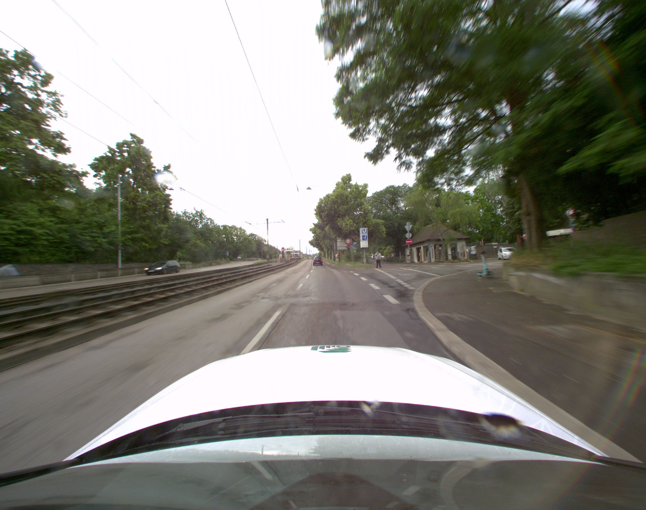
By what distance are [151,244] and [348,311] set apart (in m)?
32.1

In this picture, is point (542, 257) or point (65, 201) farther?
point (65, 201)

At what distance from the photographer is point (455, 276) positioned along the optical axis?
12291mm

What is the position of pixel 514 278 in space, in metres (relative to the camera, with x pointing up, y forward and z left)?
(-0.84, 8.16, -6.30)

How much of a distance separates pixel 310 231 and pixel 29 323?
160ft

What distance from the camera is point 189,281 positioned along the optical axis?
1411 cm

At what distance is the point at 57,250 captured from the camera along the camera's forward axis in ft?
65.1

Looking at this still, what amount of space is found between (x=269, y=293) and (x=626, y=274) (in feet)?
30.1

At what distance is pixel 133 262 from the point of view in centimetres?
3137

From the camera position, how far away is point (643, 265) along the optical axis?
13.4 ft

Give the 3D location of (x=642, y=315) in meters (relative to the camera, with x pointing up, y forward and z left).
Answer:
(-0.98, 3.89, -5.08)

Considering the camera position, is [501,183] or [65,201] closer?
[501,183]

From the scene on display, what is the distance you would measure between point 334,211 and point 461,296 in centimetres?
2485

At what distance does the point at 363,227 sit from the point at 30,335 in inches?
973

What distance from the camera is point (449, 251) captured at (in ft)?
112

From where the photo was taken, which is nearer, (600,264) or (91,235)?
(600,264)

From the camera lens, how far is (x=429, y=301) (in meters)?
7.34

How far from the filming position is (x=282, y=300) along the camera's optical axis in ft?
26.2

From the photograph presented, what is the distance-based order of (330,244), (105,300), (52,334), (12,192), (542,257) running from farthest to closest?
(330,244) > (12,192) > (105,300) > (542,257) > (52,334)

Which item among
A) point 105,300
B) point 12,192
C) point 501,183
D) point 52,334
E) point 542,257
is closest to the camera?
point 52,334

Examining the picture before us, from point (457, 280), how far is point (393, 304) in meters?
5.57

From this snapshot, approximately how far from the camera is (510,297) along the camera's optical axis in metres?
6.80

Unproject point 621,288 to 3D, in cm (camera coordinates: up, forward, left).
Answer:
(-60, 417, -508)
